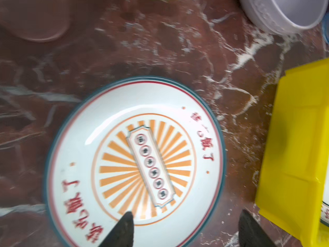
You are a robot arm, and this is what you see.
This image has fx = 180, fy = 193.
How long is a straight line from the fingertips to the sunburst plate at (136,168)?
Looks like 128 mm.
